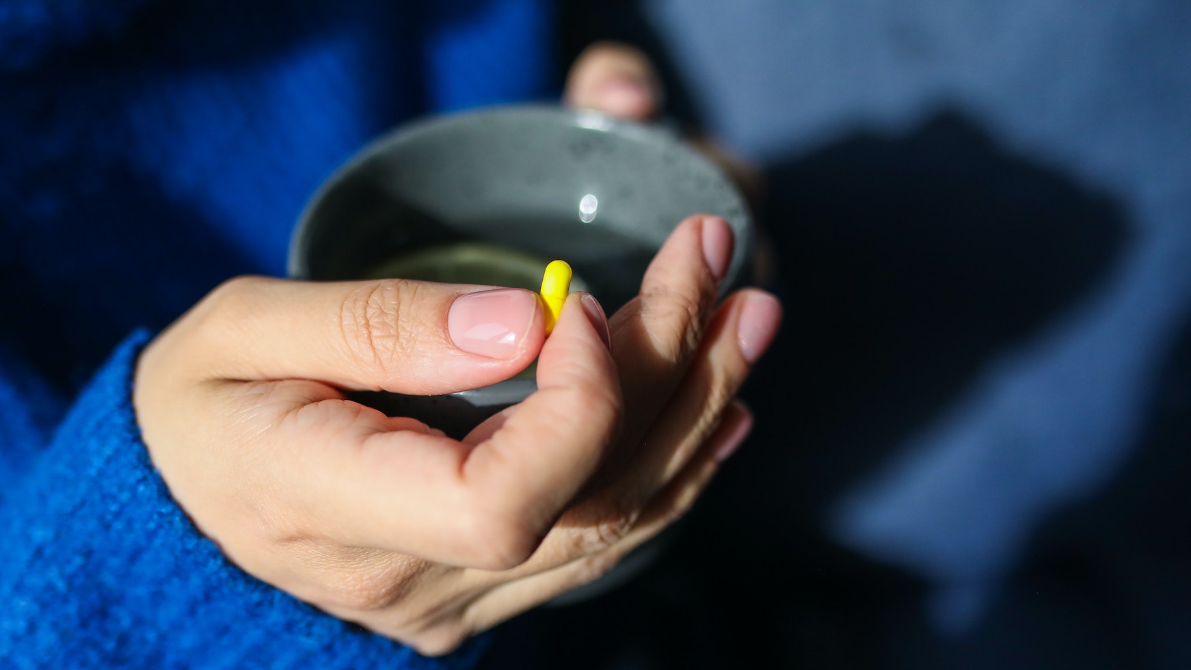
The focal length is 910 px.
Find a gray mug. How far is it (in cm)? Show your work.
Position in the image: (509, 216)
Edges: (292, 255), (725, 180)
Span in the image = √((725 - 292)² + (255 - 180)²) = 439 px
Physical span ≈ 10.3 cm
Depth = focal length · physical span / span in the image = 910 · 10.3 / 439 = 21.4 cm
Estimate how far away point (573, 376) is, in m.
0.138
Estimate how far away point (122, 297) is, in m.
0.246
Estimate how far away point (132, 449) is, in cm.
17.0
